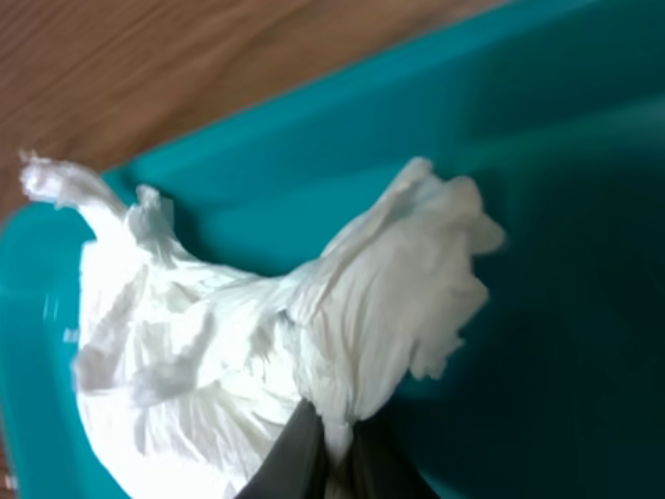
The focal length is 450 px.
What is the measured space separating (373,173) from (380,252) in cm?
2.1

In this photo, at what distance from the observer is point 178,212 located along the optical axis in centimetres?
12.2

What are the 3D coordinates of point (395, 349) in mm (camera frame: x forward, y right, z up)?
(81, 11, -18)

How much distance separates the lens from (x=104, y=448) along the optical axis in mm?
126

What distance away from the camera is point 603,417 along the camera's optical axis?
0.260 feet

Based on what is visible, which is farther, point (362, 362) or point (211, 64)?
point (211, 64)

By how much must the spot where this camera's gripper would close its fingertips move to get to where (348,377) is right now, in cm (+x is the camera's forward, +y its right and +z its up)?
(-1.5, 0.2, 1.2)

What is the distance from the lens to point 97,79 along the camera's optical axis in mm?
138

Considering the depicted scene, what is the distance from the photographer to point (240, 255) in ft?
0.38

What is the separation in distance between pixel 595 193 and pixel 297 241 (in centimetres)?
6.2

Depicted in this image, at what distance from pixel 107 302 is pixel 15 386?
0.231 feet

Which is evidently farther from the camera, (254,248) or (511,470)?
(254,248)

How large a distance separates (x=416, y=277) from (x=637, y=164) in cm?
4.1

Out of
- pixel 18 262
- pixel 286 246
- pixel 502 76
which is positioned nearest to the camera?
pixel 502 76

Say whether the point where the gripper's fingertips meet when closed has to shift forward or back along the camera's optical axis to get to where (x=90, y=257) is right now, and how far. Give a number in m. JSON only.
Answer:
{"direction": "forward", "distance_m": 0.035}

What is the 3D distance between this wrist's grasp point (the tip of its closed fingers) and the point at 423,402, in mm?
19

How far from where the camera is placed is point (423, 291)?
81mm

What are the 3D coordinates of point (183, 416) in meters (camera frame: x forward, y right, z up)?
(0.111, -0.037, -0.041)

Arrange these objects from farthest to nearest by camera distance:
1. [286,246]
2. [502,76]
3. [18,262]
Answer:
[18,262] → [286,246] → [502,76]

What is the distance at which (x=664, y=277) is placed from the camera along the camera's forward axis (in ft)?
0.24

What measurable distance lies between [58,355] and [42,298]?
2.2 cm

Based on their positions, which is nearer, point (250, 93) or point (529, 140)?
point (529, 140)

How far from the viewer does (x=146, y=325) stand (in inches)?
4.77

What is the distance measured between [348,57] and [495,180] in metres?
0.04

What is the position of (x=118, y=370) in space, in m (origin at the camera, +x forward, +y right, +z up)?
(0.124, -0.059, -0.033)

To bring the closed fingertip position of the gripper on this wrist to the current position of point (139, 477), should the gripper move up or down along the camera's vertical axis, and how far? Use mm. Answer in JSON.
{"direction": "down", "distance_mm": 26}

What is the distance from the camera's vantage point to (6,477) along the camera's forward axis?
0.20 m
